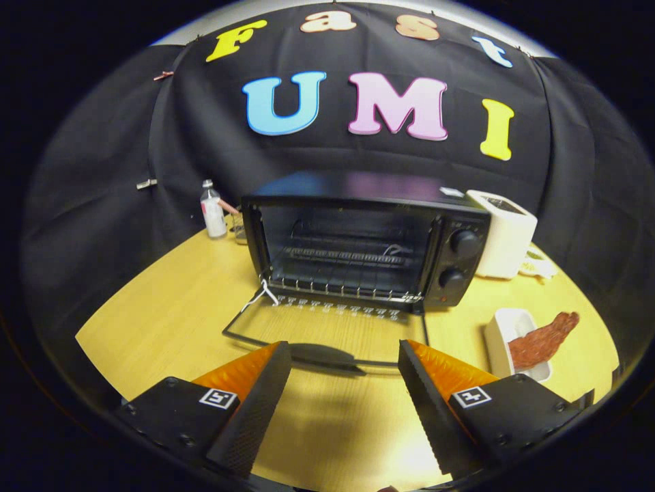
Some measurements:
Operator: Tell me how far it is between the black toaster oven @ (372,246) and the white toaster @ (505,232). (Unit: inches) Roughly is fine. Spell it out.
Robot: ten inches
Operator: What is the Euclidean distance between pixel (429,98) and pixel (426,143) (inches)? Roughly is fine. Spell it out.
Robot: eight inches
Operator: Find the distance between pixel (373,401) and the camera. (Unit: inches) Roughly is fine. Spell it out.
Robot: seven inches
